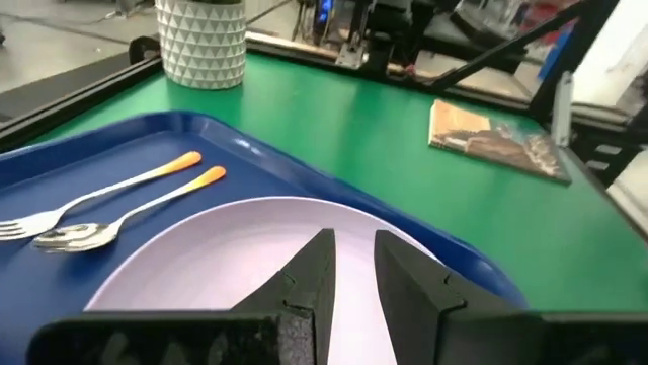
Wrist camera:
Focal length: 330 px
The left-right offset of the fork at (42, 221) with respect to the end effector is 24.3 centimetres to the left.
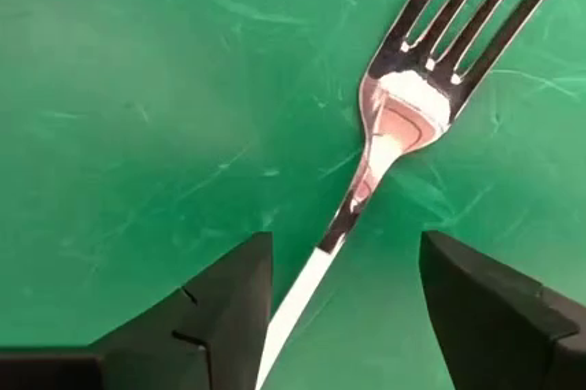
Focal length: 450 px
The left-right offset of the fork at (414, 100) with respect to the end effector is 1.4 centimetres to the right.
